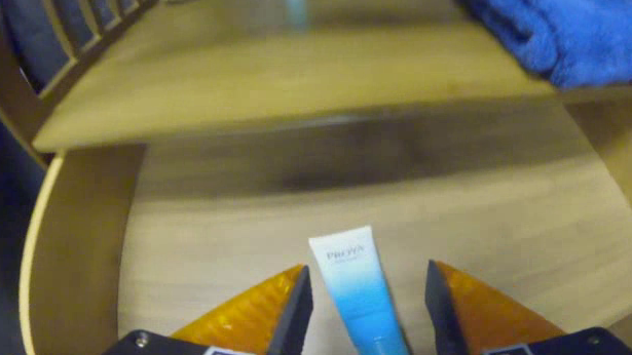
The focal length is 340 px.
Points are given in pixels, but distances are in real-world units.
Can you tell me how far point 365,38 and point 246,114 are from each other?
11.5 cm

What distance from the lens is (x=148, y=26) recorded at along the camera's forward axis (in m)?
0.308

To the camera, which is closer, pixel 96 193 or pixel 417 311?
pixel 417 311

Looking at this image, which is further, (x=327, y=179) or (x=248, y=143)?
(x=248, y=143)

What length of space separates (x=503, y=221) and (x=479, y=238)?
28 millimetres

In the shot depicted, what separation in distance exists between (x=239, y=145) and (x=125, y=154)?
0.115 m

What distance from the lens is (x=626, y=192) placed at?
8.74 inches

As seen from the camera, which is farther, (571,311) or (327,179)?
(327,179)

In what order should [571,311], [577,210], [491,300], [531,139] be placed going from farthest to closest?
[531,139], [577,210], [571,311], [491,300]

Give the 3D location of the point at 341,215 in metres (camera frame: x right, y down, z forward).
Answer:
(0.019, 0.035, 0.262)

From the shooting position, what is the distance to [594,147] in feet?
0.853

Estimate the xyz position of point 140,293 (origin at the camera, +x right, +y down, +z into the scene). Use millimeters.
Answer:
(-147, 111, 233)

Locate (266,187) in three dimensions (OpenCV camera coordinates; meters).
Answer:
(-0.042, 0.010, 0.285)

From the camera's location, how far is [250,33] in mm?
254

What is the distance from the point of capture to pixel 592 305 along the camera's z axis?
17.5 cm

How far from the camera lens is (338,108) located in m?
0.179

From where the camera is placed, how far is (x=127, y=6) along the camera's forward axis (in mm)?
314

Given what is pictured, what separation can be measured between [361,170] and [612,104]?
0.259 metres

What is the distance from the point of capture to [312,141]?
0.313 m

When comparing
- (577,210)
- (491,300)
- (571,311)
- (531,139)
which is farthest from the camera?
(531,139)

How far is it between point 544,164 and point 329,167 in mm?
200

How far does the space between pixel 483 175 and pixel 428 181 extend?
0.166 ft

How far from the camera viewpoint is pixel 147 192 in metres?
0.295
